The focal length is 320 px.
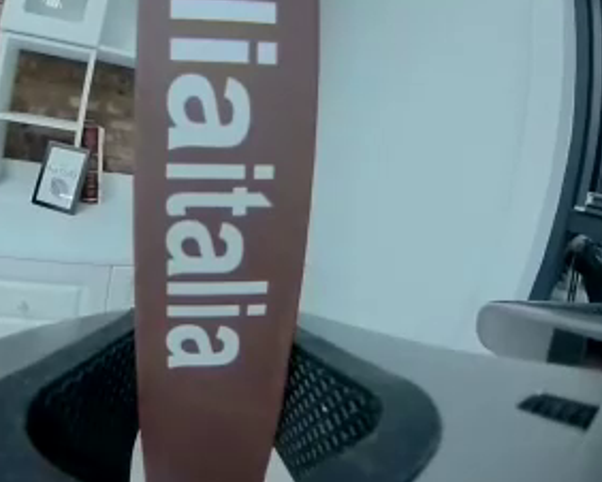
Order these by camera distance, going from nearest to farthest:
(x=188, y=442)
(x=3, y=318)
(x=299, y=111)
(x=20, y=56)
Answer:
(x=299, y=111) < (x=188, y=442) < (x=3, y=318) < (x=20, y=56)

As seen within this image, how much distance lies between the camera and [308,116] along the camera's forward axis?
6.6cm

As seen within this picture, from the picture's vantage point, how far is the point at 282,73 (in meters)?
0.060

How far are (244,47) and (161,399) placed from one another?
0.088 m

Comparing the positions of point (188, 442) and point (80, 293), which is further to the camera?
point (80, 293)

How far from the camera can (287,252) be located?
74 millimetres

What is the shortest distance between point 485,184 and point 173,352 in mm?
1088

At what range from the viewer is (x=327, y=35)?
1.393 metres

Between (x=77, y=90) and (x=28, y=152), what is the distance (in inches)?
12.58

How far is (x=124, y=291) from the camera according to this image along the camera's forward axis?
2.316ft

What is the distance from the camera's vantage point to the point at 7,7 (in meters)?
0.474

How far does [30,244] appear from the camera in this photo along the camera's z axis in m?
0.571

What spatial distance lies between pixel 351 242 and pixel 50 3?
4.535 ft

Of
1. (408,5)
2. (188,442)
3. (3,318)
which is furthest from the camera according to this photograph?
(408,5)

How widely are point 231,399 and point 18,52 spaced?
1.311m

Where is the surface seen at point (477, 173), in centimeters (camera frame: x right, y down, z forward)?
(54.7, -17.8, 99.2)

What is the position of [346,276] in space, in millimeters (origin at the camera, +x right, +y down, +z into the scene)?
(187, 144, 1407)

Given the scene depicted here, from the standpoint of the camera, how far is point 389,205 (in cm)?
124.3

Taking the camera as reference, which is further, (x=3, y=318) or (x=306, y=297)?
(x=306, y=297)

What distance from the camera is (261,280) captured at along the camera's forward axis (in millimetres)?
74

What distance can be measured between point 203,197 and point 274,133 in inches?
0.76

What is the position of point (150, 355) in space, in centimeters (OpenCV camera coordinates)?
(-3.3, 2.9, 7.2)

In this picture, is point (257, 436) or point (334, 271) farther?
point (334, 271)
